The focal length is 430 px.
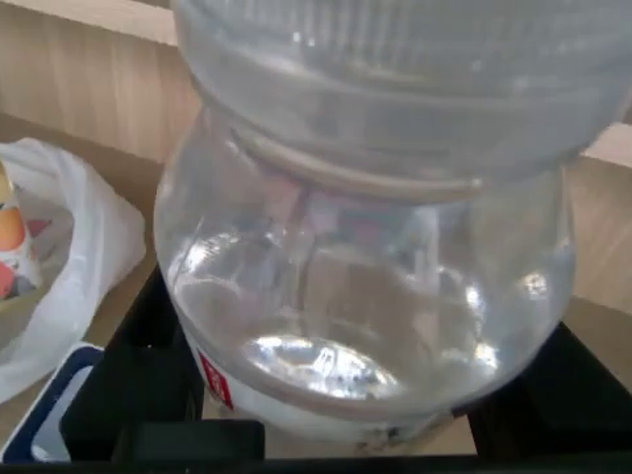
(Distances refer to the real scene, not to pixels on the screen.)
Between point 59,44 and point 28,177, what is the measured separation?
226 millimetres

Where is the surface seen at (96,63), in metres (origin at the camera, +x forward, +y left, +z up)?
(0.527, 0.279, 0.221)

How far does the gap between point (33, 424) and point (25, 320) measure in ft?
0.461

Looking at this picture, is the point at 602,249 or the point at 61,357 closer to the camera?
the point at 61,357

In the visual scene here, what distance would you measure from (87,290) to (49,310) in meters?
0.039

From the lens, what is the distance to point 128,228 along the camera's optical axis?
0.412 meters

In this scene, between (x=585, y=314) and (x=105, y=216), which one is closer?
(x=105, y=216)

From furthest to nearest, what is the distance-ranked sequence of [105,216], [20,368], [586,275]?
[586,275]
[105,216]
[20,368]

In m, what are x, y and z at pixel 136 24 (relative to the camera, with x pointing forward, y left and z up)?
(0.322, 0.139, 0.165)

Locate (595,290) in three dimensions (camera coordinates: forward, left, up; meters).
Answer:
(0.498, -0.307, -0.059)

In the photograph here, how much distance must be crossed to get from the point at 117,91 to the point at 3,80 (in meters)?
0.205

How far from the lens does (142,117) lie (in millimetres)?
551

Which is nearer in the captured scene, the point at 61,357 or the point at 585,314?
the point at 61,357

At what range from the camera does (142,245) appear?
0.437 m

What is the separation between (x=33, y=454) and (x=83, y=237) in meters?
0.175

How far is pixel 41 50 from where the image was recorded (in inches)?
21.22

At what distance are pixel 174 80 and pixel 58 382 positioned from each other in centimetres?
36.6

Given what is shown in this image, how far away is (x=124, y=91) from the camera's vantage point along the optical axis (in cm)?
53.7

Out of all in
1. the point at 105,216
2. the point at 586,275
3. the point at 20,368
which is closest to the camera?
the point at 20,368

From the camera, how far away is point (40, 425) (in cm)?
26.4

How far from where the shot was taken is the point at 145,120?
0.553m

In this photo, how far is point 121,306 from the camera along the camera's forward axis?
1.342ft

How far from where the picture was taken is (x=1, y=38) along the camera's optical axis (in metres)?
0.547
